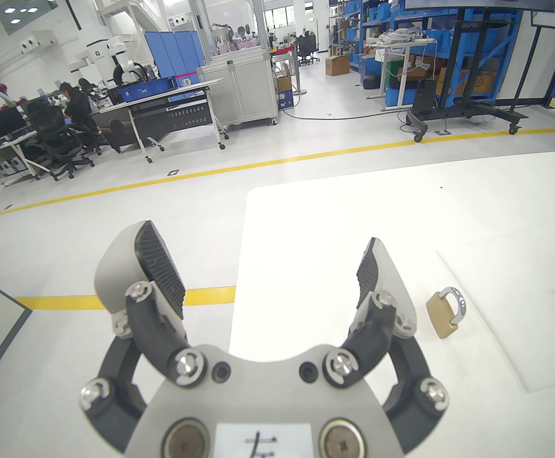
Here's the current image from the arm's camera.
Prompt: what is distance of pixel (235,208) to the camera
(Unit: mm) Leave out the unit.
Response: 1737

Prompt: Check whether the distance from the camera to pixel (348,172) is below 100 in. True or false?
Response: True

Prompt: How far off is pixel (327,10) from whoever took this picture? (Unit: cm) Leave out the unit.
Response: 552.5

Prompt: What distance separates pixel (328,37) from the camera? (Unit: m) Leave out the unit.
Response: 5.970

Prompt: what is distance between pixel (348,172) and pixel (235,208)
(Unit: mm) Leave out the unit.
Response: 1031

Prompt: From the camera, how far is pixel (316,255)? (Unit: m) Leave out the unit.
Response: 0.345

